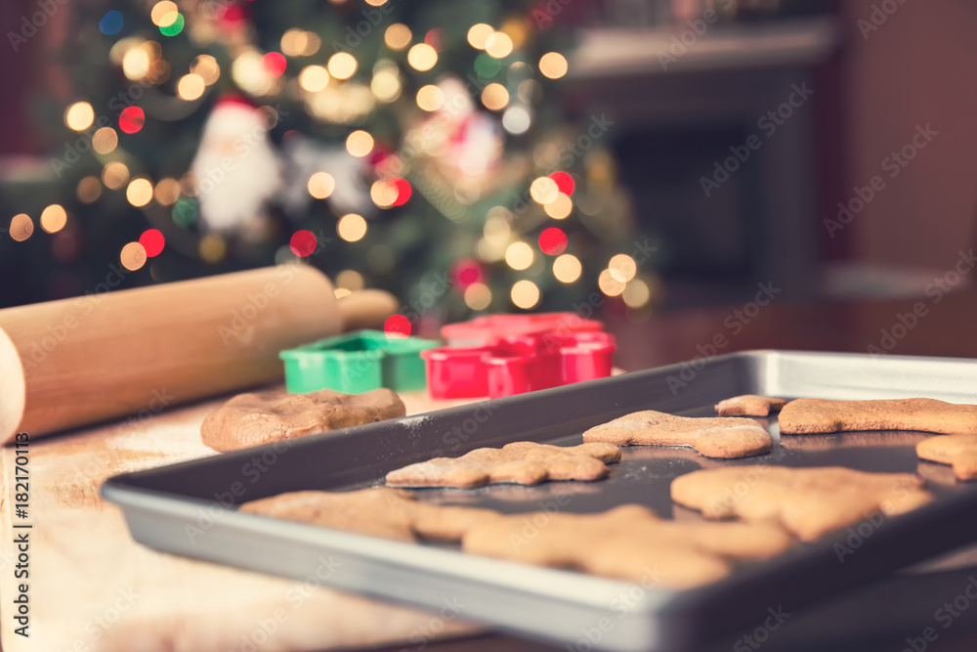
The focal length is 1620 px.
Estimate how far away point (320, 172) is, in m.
1.531
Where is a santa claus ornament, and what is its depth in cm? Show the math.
Pixel: (235, 165)
Edge pixels: (230, 233), (240, 97)
Size in the image = √((240 − 230)² + (233 − 97)²) = 136 px
Actual size ≈ 12.2 cm
Distance from the camera = focal length × actual size ÷ size in the image = 1620 × 12.2 ÷ 136 = 145.3 cm
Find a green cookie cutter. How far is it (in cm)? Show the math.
Pixel: (357, 364)
Edge pixels: (286, 368), (439, 344)
Size in the image = √((439 − 286)² + (368 − 344)²) = 155 px
Actual size ≈ 7.8 cm
Distance from the camera = focal length × actual size ÷ size in the image = 1620 × 7.8 ÷ 155 = 81.5 cm
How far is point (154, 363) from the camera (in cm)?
80.6
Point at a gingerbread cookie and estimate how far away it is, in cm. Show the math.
Pixel: (625, 545)
Edge pixels: (461, 540), (789, 545)
Size in the image = √((789 − 461)² + (545 − 540)²) = 328 px
Actual size ≈ 10.4 cm
Distance from the camera = focal length × actual size ÷ size in the image = 1620 × 10.4 ÷ 328 = 51.4 cm
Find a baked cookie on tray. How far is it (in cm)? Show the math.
Pixel: (798, 496)
Edge pixels: (671, 494), (931, 498)
Size in the image = √((931 − 671)² + (498 − 494)²) = 260 px
Actual size ≈ 8.9 cm
Distance from the camera = focal length × actual size ÷ size in the image = 1620 × 8.9 ÷ 260 = 55.5 cm
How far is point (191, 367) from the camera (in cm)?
82.5
